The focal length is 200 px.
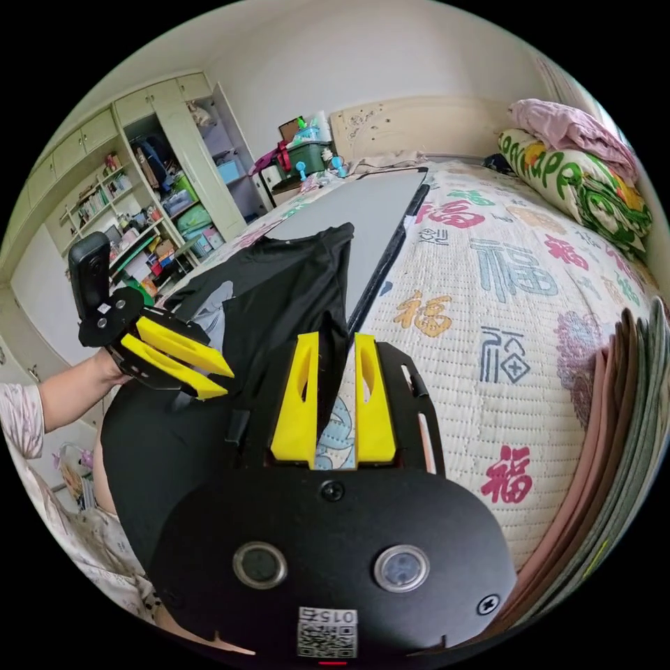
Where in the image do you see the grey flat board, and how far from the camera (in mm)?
[363, 209], 571 mm

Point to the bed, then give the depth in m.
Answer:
(488, 293), 0.247 m

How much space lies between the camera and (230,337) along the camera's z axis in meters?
0.325

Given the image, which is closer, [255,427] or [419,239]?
[255,427]

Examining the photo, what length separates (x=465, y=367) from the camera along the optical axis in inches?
7.83

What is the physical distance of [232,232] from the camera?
2.658m

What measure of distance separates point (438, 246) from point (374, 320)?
0.240 meters

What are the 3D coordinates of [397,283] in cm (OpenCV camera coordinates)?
(10.9, -9.4, 31.4)

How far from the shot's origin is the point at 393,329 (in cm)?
26.3

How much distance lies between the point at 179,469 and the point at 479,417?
0.398 m

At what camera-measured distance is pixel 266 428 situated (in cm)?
6.6

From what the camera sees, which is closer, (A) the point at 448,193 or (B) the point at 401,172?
(A) the point at 448,193

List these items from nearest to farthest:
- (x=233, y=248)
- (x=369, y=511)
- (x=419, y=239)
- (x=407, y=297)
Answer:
(x=369, y=511), (x=407, y=297), (x=419, y=239), (x=233, y=248)

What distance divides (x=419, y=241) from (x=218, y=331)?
455mm

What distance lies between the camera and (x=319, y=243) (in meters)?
0.433

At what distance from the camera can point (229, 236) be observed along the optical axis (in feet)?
8.604

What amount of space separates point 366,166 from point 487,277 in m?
1.787

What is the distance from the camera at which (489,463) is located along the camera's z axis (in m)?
0.131

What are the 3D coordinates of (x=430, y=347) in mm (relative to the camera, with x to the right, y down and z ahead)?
(123, 9, 230)
